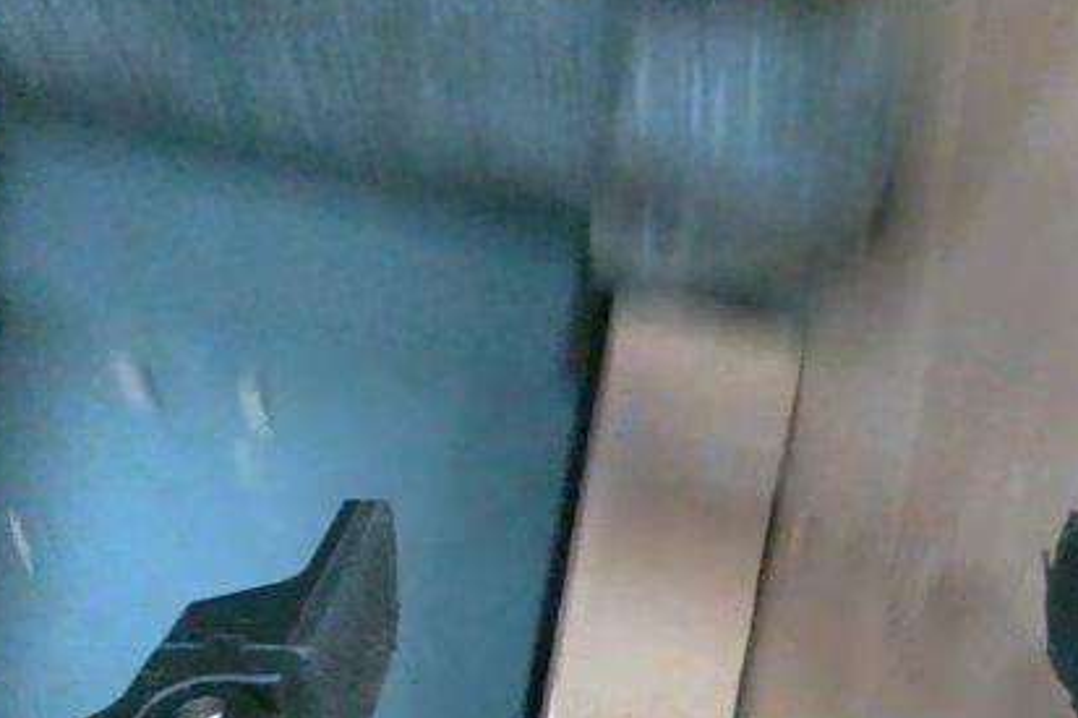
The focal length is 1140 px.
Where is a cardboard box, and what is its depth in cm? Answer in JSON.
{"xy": [653, 633], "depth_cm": 31.3}
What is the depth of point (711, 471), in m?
0.310
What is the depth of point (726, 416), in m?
0.309
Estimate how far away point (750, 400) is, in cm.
30.9
